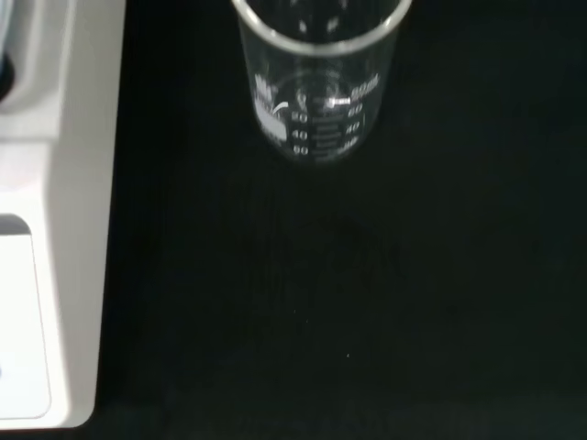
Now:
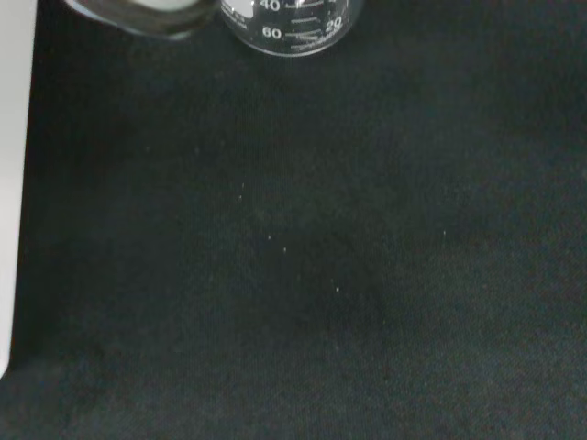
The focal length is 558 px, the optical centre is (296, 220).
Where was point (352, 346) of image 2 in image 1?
[359, 403]
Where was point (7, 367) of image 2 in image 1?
[94, 408]
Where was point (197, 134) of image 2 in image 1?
[240, 222]
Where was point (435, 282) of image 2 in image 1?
[427, 352]
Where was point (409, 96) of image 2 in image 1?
[412, 194]
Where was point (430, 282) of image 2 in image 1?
[423, 352]
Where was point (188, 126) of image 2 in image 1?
[233, 216]
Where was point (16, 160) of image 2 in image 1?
[101, 246]
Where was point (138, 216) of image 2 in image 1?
[193, 290]
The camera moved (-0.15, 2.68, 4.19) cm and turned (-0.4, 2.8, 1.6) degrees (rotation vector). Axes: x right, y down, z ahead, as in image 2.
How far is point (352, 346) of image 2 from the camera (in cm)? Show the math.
Match in image 1: (359, 403)
Lens distortion: small
With the camera's turn undone = (359, 403) rotated by (0.4, -2.8, -1.6) degrees = (336, 396)
Disparity in y = 396 - 346 = 50 px
Pixels from centre = 396 - 220 = 176 px
Depth = (focal length * move down - pixels from centre * move ahead) / disparity = (558 * 2.68 - 176 * 4.19) / 50 = (1495.44 - 737.44) / 50 = 758 / 50 = 15.2 cm
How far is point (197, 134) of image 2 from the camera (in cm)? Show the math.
Match in image 1: (240, 222)
Lens distortion: small
With the camera's turn undone = (240, 222) rotated by (0.4, -2.8, -1.6) degrees = (212, 220)
Disparity in y = 220 - 134 = 86 px
Pixels from centre = 220 - 220 = 0 px
Depth = (focal length * move down - pixels from centre * move ahead) / disparity = (558 * 2.68 - 0 * 4.19) / 86 = (1495.44 - 0) / 86 = 1495.44 / 86 = 17.4 cm
